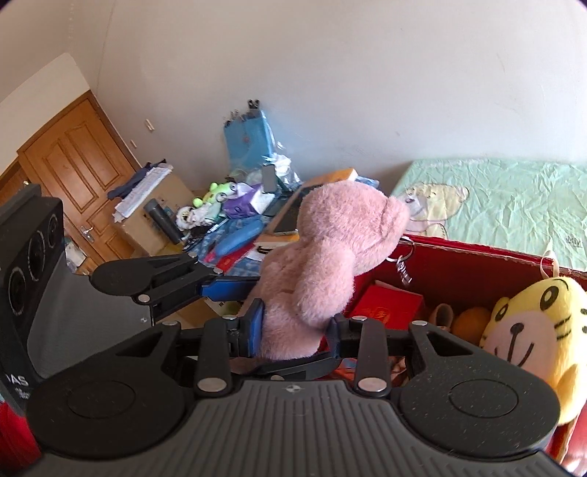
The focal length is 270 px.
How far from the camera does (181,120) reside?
1.165 meters

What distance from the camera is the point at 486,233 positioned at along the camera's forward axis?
0.367 meters

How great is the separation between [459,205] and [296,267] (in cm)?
44.2

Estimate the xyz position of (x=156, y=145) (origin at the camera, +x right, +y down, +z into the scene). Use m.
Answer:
(-0.917, -0.630, 1.562)

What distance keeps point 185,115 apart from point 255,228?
810mm

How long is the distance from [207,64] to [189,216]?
0.568 meters

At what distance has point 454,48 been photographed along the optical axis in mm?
371

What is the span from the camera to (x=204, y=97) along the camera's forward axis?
3.087 ft

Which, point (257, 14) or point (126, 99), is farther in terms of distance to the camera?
point (126, 99)

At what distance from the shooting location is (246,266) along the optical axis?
0.626m

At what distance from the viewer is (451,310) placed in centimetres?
26.6

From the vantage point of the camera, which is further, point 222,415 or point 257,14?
point 257,14

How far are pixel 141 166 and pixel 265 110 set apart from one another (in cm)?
182.5

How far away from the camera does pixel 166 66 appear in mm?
920

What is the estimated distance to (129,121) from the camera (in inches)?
62.95

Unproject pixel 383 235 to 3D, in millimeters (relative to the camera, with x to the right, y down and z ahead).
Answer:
(44, -3, 131)

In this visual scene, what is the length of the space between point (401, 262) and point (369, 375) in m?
0.255

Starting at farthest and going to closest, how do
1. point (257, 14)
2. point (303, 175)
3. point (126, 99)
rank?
1. point (126, 99)
2. point (303, 175)
3. point (257, 14)

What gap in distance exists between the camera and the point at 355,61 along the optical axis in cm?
53.1

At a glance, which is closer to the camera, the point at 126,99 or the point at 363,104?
the point at 363,104

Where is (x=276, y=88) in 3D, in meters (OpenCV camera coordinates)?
(-0.057, -0.453, 0.728)

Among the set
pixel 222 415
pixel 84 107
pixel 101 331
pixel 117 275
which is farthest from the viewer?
pixel 84 107

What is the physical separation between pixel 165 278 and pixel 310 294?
0.112 m
